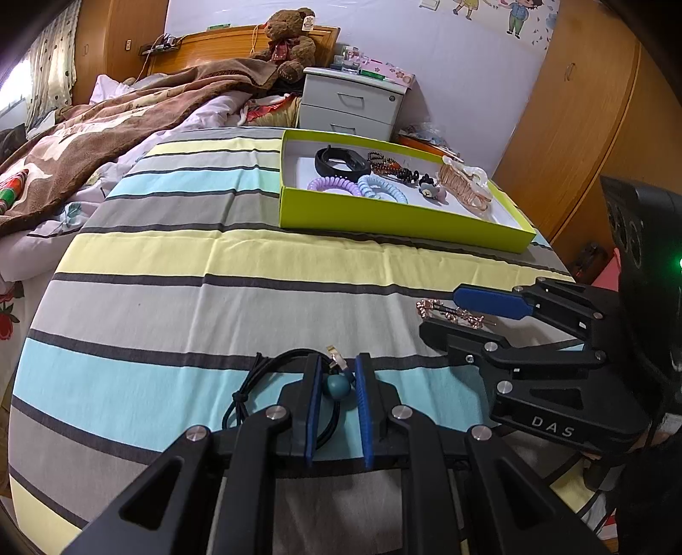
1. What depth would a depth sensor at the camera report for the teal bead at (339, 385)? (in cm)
That's 11.5 cm.
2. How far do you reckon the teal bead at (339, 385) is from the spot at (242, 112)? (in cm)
I get 92.0 cm.
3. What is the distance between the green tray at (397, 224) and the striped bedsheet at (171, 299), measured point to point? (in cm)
About 16.9 cm.
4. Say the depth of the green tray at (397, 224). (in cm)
It's about 19.8 cm away.
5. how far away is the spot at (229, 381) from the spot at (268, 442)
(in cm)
Best guess: 5.7 cm.
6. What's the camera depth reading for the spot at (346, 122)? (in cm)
About 88.0 cm.
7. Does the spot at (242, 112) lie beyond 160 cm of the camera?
No.
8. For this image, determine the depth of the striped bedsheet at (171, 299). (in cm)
About 13.1 cm from the camera.
